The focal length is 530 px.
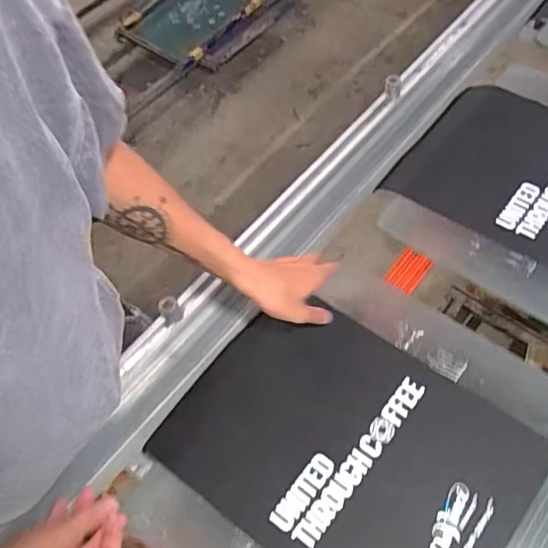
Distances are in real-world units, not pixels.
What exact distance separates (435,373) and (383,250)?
0.207m

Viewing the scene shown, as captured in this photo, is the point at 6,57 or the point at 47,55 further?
the point at 47,55

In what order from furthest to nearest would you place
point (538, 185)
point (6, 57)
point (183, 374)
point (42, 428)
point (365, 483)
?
point (538, 185)
point (183, 374)
point (365, 483)
point (42, 428)
point (6, 57)

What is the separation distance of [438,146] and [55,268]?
71.4cm

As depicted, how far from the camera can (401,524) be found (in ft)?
1.804

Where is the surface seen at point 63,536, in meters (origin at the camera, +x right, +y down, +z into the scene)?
(-0.190, 0.240, 0.479)

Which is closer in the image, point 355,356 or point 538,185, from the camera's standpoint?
point 355,356

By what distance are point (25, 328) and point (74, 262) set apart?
2.14 inches

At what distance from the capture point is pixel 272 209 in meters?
0.833

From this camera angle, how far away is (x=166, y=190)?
55.0 cm

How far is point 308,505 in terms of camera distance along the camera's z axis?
578 mm

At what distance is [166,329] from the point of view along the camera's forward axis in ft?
2.414

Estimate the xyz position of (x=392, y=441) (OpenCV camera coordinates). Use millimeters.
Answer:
(143, 202, 603)

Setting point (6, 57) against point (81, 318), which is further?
point (81, 318)

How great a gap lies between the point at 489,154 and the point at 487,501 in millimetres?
555

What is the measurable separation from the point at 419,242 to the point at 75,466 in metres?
0.544

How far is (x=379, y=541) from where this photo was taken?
54.4cm

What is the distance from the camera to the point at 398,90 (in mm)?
897

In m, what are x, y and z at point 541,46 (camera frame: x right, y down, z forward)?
(0.498, -0.417, 0.978)

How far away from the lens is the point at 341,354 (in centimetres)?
68.7

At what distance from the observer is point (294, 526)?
22.34 inches

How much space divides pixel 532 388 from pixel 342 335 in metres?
0.251

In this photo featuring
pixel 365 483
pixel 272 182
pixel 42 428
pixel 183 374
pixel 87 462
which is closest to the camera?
pixel 42 428
